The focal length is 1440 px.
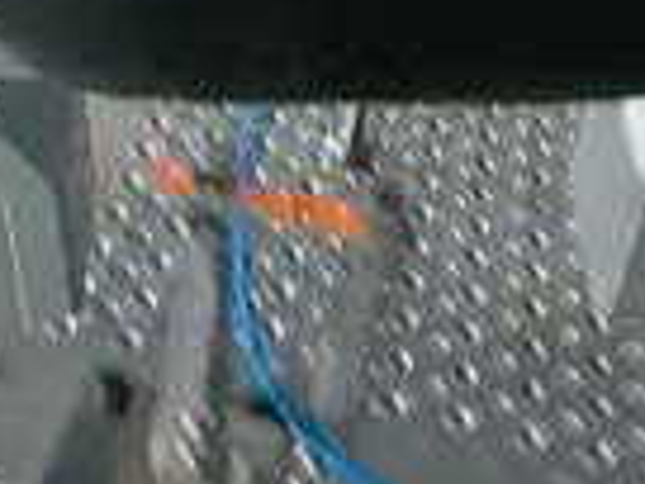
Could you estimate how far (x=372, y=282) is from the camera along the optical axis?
0.468 m

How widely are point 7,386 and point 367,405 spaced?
0.104 m

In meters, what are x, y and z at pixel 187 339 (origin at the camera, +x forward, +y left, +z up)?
(0.426, 0.040, -0.029)

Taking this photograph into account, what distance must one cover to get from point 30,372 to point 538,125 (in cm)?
24.4

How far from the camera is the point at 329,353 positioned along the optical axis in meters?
0.438

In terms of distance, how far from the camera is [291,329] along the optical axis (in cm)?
44.4

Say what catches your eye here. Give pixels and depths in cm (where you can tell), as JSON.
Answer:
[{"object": "cable", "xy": [324, 448]}, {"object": "orange-marked clip", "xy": [263, 206], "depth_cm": 47.6}]

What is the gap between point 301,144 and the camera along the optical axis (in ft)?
1.731

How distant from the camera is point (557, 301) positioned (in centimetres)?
47.7

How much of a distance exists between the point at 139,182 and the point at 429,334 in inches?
4.50

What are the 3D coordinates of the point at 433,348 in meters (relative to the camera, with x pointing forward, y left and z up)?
(0.452, -0.034, -0.033)

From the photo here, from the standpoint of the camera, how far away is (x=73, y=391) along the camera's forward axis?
1.326 ft

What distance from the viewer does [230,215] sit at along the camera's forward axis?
478 millimetres

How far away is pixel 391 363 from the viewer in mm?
439
